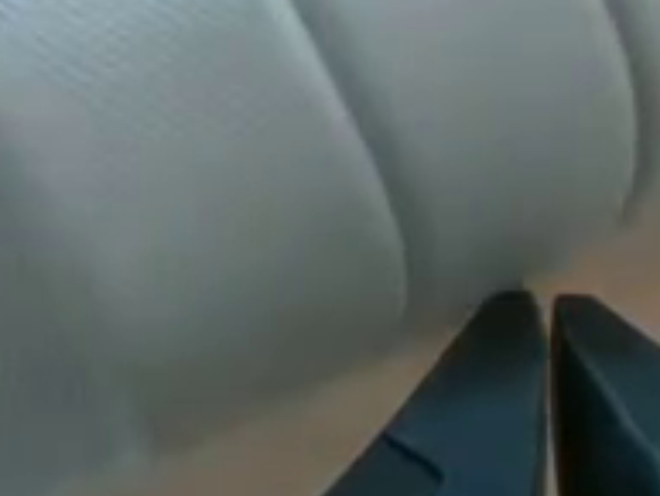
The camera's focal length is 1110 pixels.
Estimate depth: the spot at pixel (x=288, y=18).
That's 8.2 cm.
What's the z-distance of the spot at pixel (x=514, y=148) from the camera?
It's roughly 9.1 cm from the lens.
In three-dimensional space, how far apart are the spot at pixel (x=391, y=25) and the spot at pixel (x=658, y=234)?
About 6.2 cm.
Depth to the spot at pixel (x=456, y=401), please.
Close to 8.1 cm.
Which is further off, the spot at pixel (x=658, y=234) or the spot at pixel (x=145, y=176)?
I think the spot at pixel (x=658, y=234).
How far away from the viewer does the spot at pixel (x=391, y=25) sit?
The camera is 8.3 cm from the spot at pixel (x=391, y=25).
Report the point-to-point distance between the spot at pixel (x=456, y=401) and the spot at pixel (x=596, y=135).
2.7 cm or so.
